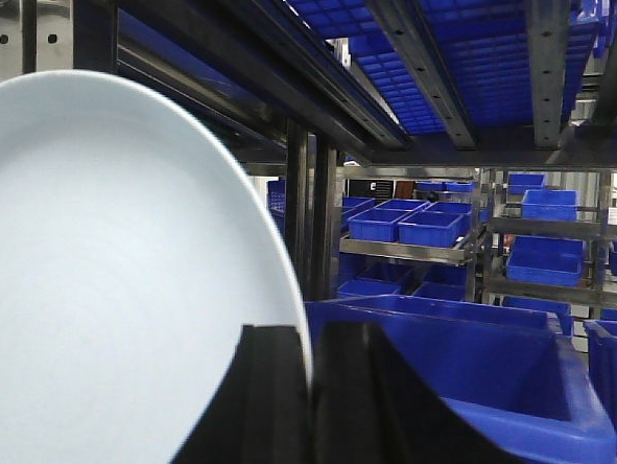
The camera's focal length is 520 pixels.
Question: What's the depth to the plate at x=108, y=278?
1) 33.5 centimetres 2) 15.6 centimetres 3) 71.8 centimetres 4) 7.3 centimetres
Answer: 2)

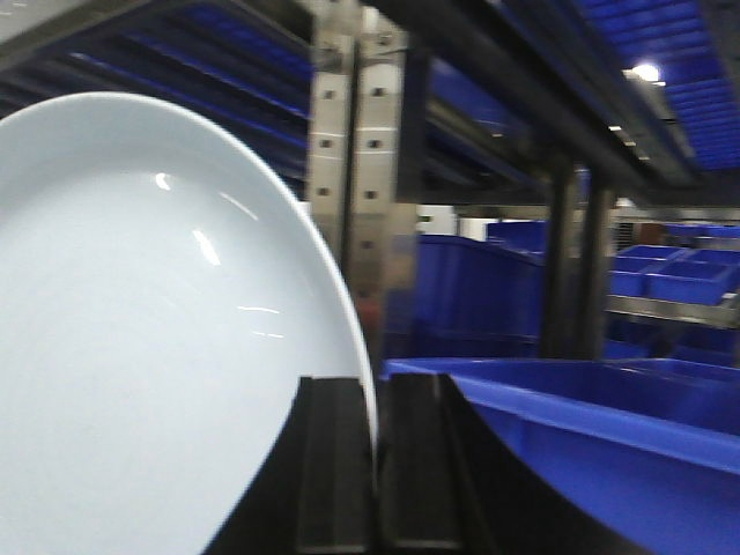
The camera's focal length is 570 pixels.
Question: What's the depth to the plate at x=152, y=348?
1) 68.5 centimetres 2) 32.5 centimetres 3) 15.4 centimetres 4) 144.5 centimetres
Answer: 3)

